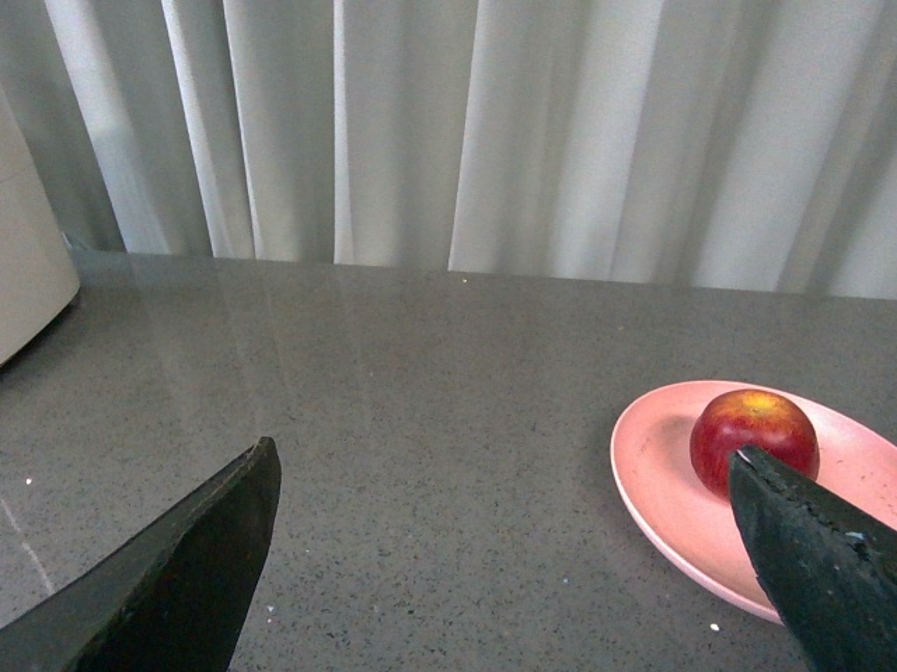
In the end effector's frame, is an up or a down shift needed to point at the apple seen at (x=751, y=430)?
Down.

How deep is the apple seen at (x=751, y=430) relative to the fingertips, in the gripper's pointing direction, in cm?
~21.1 cm.

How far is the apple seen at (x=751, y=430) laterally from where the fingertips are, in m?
Right: 0.192 m.

